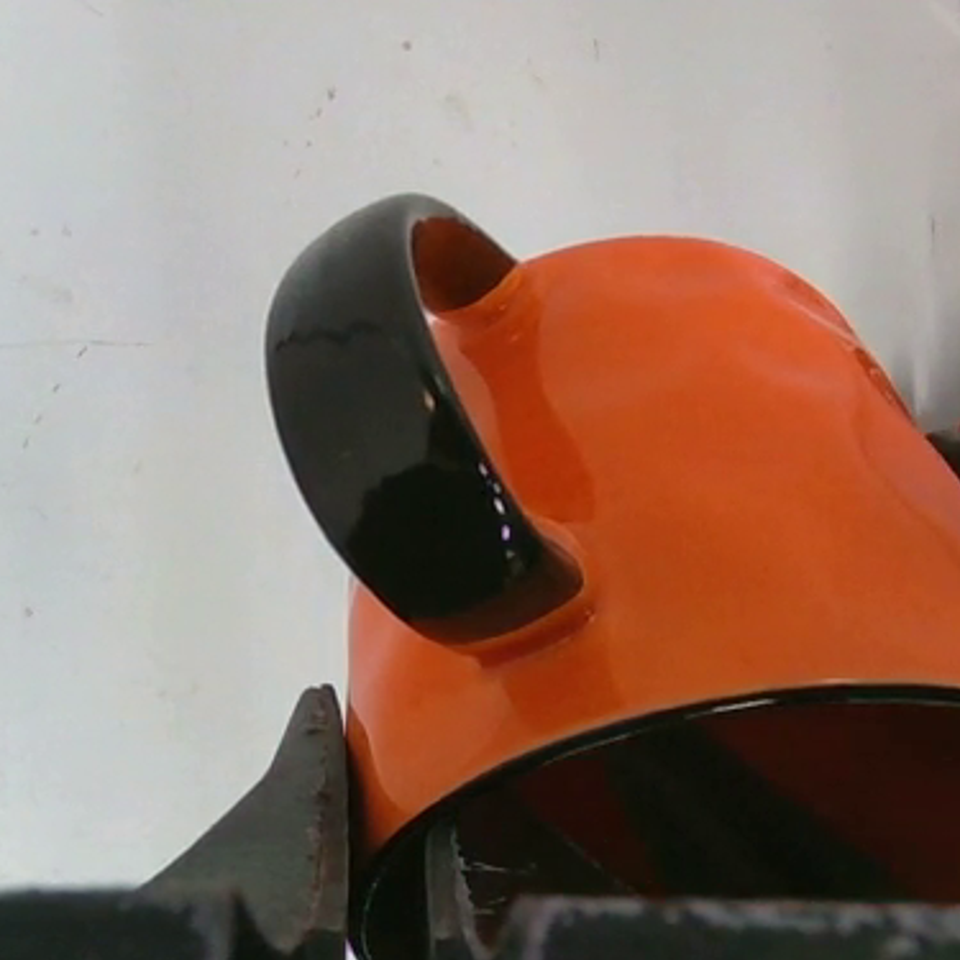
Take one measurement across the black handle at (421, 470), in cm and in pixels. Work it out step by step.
Real size ≈ 4.4 cm
Edges: (369, 206), (454, 638)
Size in pixels = √((454 − 369)² + (638 − 206)²) = 440 px
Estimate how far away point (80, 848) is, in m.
0.441
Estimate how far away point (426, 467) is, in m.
0.088
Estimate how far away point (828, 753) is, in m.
0.148
